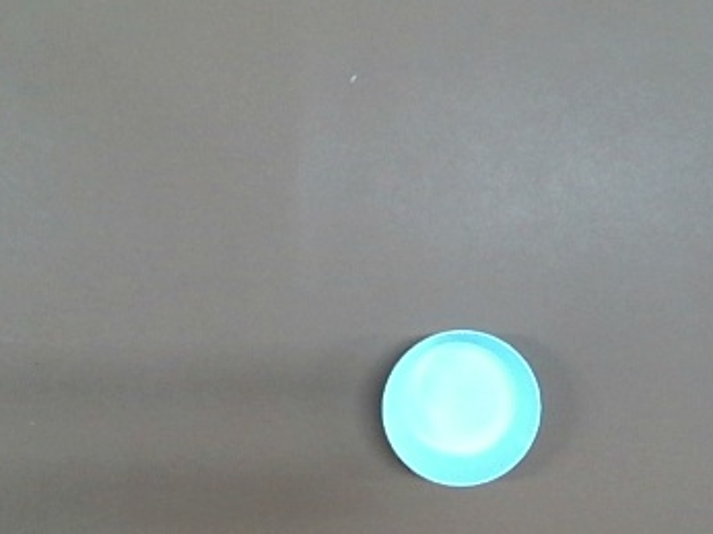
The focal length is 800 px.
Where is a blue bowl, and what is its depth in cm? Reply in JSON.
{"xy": [460, 407], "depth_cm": 63.2}
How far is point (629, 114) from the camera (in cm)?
60.4
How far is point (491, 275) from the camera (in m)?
0.623
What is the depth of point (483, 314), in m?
0.628
